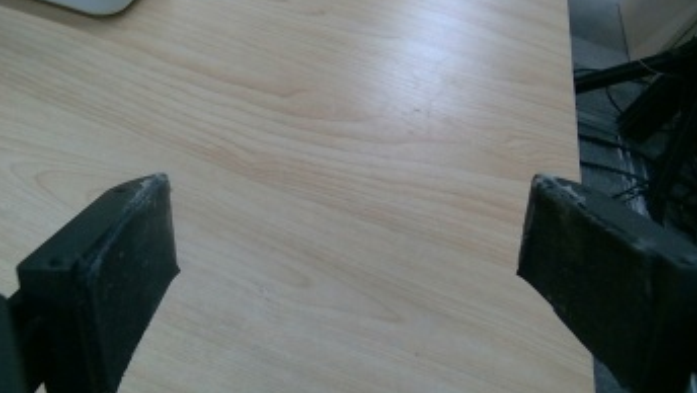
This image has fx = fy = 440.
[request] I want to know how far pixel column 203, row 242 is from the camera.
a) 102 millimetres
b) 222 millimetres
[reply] b
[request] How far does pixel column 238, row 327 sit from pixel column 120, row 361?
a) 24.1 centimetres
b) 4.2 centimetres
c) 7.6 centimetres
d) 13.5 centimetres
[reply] d
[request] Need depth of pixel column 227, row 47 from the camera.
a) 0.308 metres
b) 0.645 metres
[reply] a
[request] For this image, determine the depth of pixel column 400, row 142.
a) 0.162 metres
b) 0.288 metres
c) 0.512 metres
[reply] b
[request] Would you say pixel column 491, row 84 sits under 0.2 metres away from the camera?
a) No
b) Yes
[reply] a
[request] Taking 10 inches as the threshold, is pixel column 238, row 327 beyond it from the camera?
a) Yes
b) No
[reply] b
